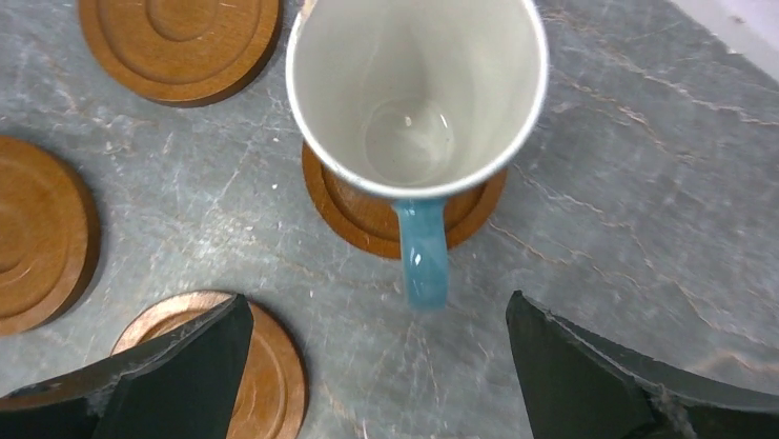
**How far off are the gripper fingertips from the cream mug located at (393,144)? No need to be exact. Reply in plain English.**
The gap between the jaw tips and the cream mug located at (393,144) is about 11 cm.

